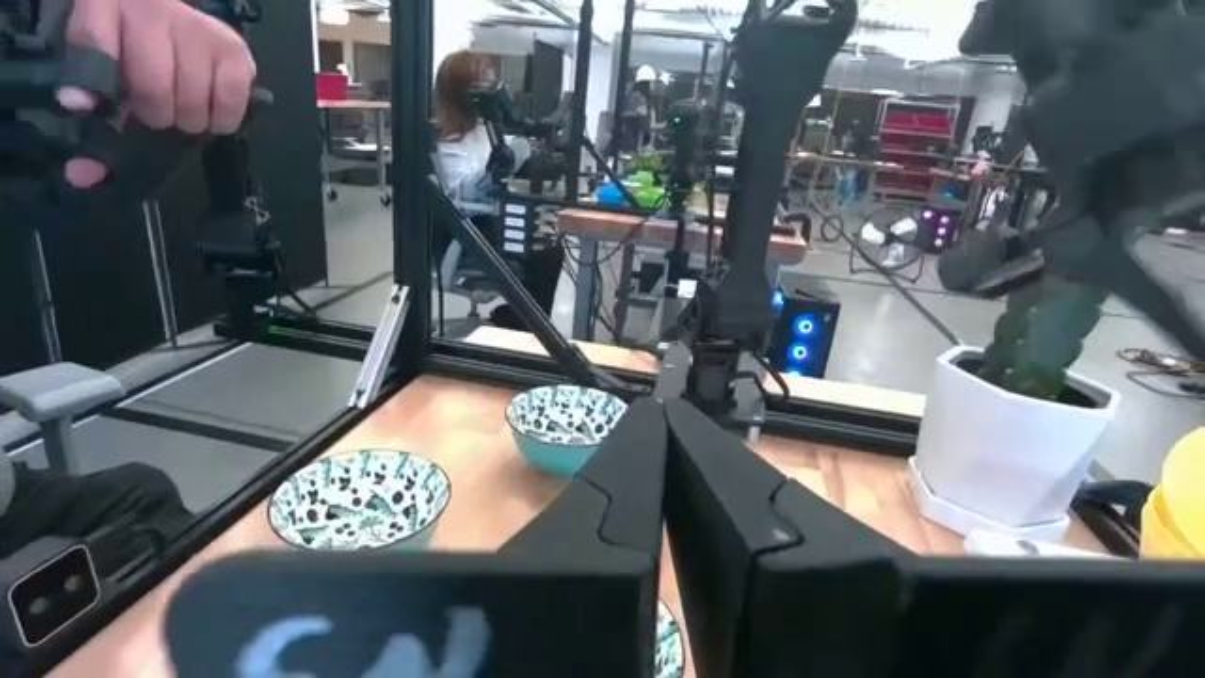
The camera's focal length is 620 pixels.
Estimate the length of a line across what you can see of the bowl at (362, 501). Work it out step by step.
Real size ≈ 12.7 cm
Opposite edges: (270, 500), (449, 500)
Size in pixels = 449 - 270 = 179 px
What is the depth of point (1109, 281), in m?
0.28
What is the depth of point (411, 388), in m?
0.80
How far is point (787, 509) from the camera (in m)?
0.07
